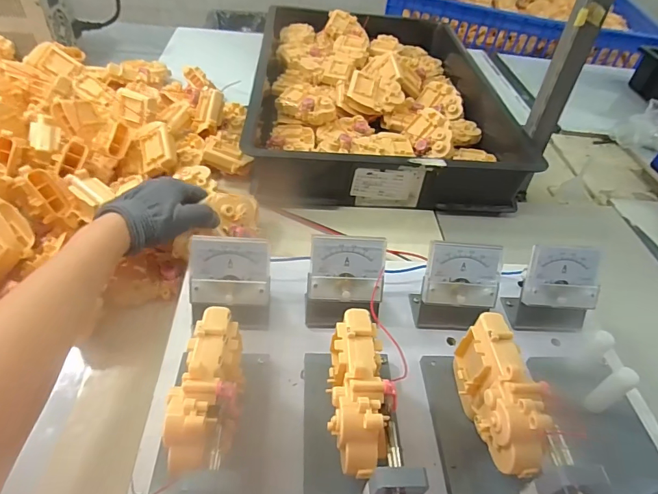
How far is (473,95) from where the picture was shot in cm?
79.0

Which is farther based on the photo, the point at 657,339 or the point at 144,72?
the point at 144,72

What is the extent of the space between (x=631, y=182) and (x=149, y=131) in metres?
0.816

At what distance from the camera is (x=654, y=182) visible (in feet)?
2.422

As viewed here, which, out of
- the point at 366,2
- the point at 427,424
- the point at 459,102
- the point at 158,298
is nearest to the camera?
the point at 427,424

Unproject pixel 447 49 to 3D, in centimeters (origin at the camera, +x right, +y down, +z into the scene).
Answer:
(27.8, -46.4, 96.7)

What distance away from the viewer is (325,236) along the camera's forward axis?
1.138 feet

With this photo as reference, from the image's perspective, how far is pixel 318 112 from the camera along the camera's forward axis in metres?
0.665

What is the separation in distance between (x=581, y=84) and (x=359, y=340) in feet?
3.979

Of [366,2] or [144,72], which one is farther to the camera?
[366,2]

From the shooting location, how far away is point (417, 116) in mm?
701

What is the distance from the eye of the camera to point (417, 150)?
67.5 cm

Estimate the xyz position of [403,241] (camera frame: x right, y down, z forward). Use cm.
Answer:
(9.9, -0.7, 55.3)

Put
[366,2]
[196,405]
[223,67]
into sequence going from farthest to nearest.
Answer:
[366,2] > [223,67] > [196,405]

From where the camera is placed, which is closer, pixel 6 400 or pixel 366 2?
pixel 6 400

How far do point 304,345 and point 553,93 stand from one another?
1.600 ft

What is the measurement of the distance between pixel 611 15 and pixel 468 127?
106.1 cm

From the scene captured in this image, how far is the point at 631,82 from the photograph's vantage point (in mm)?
1026

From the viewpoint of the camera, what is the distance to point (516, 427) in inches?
9.80

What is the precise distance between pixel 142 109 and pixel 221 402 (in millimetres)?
490

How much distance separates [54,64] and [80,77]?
0.129ft

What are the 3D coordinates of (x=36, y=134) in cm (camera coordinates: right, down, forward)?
(-35.7, -13.7, 50.2)

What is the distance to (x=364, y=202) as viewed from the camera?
23.50 inches
